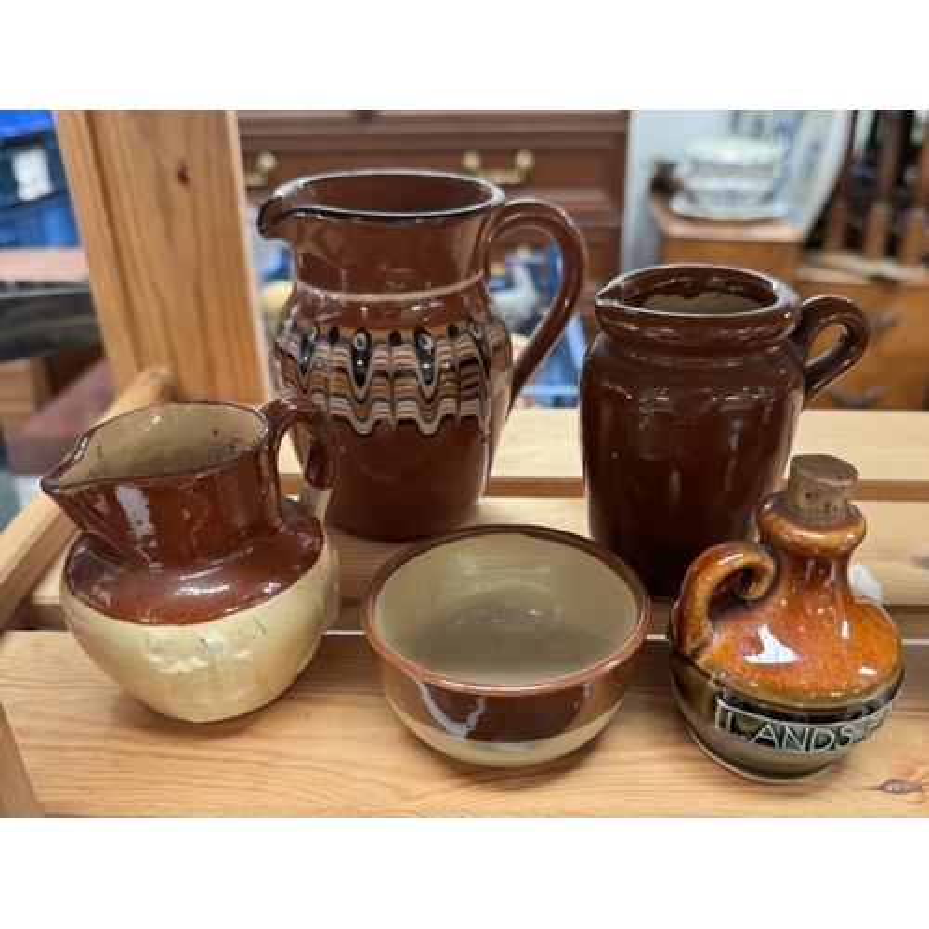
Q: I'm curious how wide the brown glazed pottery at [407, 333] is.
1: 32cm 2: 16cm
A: 2
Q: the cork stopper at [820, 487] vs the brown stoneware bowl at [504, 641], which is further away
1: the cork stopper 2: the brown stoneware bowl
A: 2
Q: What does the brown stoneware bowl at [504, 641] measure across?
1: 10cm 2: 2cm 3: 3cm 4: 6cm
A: 1
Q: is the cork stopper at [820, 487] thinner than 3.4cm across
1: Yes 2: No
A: 1
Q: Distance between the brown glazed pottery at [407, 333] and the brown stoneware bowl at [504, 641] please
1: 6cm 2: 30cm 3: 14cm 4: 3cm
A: 3
